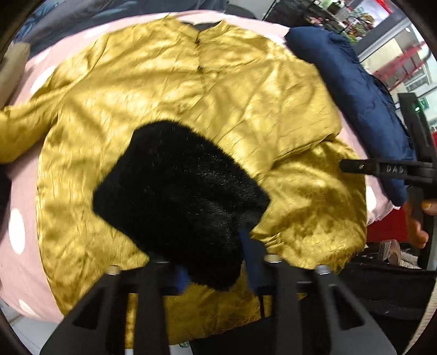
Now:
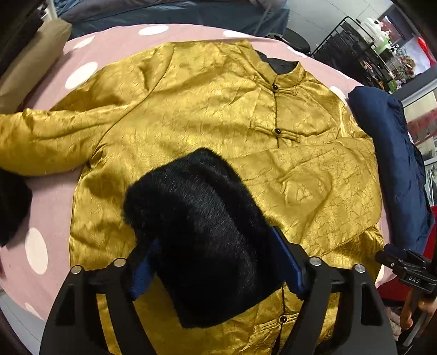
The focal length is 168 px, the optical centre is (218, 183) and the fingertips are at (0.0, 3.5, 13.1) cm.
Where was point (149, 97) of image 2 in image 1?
[91, 71]
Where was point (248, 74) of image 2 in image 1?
[171, 36]
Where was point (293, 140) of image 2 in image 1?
[219, 73]
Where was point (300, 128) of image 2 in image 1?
[223, 63]
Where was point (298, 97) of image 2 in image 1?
[221, 42]
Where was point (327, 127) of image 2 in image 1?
[254, 58]
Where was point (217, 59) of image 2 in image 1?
[145, 34]
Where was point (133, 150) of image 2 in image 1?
[81, 104]
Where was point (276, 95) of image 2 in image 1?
[199, 45]
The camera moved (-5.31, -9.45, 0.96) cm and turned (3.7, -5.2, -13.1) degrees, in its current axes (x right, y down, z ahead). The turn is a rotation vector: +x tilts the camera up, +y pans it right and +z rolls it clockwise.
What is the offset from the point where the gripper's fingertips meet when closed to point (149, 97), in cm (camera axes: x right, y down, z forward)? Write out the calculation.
Match in image 1: (91, 71)
Lens distortion: too large to triangulate
Depth by eye ~ 17.7 cm
Right of the camera ~ -8.6 cm
Down from the camera ~ -10.8 cm
Offset = (right, down, depth) - fingertips = (-8.6, -10.8, 17.7) - (0.0, 3.5, 13.1) = (-8.6, -14.3, 4.6) cm
Would the fingertips close on that exact spot? no
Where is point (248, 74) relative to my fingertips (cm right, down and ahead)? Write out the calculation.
Match in image 1: (171, 36)
Lens distortion: too large to triangulate
Depth by eye ~ 23.0 cm
Right of the camera ~ 4.9 cm
Down from the camera ~ -18.0 cm
Offset = (right, down, depth) - fingertips = (4.9, -18.0, 23.0) - (0.0, 3.5, 13.1) = (4.9, -21.5, 9.9) cm
Would the fingertips close on that exact spot? no
